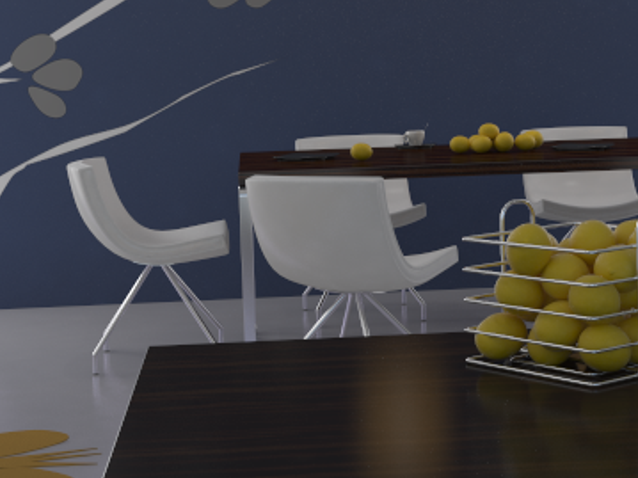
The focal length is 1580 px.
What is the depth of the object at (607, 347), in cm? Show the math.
Edges: (577, 346), (629, 346)
True span ≈ 5.4 cm
Span in the image = 629 - 577 = 52 px
Depth = focal length × true span / span in the image = 1580 × 5.4 / 52 = 164.1 cm
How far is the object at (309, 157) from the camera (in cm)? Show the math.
Edges: (273, 158), (338, 155)
True span ≈ 25.5 cm
Span in the image = √((338 - 273)² + (158 - 155)²) = 65 px
Depth = focal length × true span / span in the image = 1580 × 25.5 / 65 = 619.8 cm
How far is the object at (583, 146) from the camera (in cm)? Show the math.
Edges: (546, 144), (612, 143)
True span ≈ 25.8 cm
Span in the image = √((612 - 546)² + (144 - 143)²) = 66 px
Depth = focal length × true span / span in the image = 1580 × 25.8 / 66 = 617.6 cm
